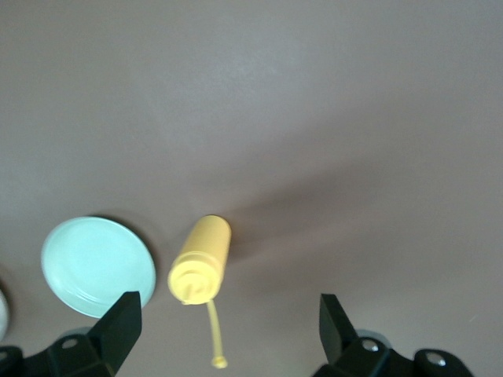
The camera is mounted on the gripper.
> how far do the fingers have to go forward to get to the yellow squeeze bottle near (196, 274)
19.4 centimeters.
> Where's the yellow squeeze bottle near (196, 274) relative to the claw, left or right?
Left.
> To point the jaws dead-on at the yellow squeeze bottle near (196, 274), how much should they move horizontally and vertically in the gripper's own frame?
Left: 5.5 centimeters / down: 6.5 centimeters.
